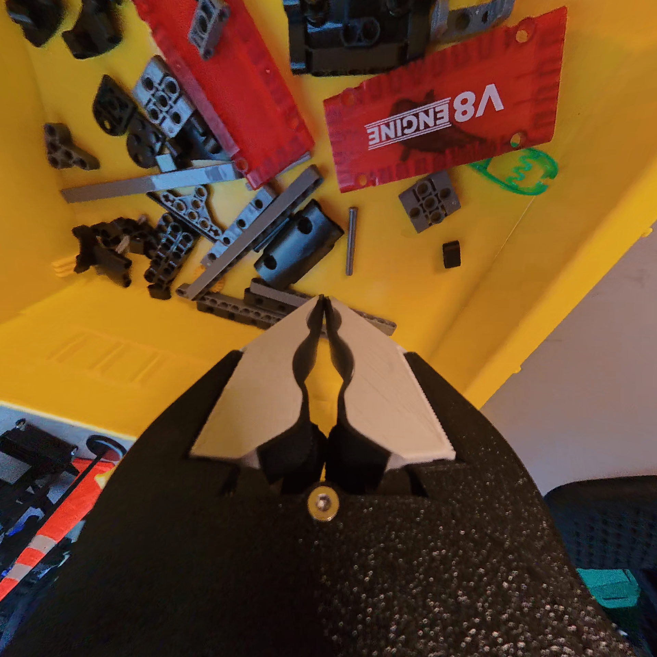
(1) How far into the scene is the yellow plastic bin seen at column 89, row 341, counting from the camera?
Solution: 16.1 centimeters
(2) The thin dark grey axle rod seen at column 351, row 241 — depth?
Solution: 15.9 centimeters
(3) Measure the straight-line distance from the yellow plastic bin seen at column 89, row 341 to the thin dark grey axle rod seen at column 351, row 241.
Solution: 16.4 centimeters
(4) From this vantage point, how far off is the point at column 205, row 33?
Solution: 11.3 centimeters
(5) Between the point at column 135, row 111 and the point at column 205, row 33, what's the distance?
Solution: 5.5 centimeters
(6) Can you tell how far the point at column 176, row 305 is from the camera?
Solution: 19.9 centimeters
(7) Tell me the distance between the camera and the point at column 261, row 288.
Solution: 18.4 centimeters
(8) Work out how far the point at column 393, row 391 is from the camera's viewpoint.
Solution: 8.2 centimeters
